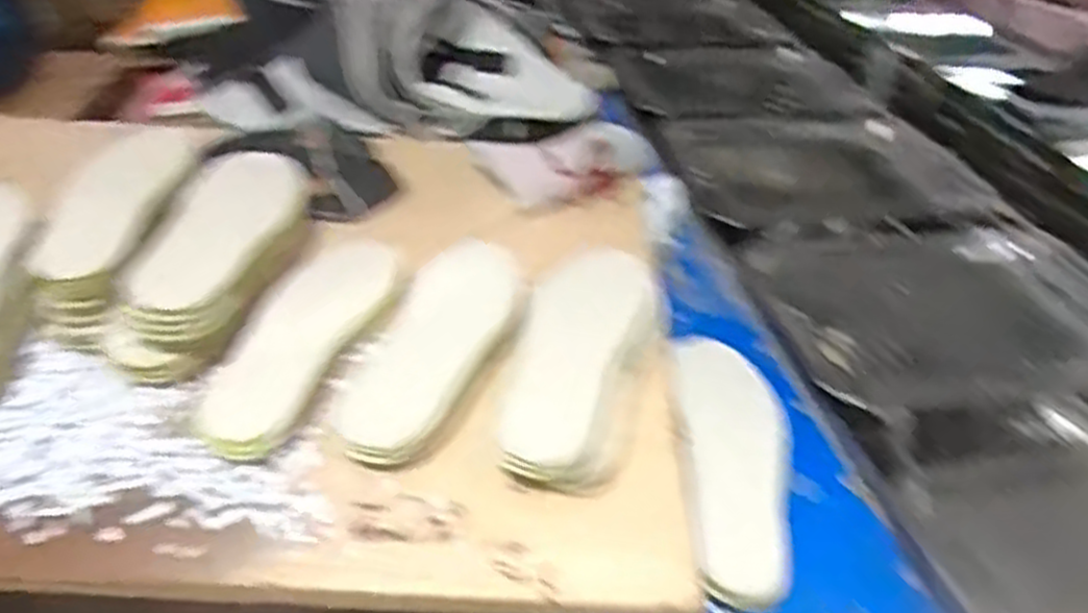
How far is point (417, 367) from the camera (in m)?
0.650
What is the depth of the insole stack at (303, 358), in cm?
67.2
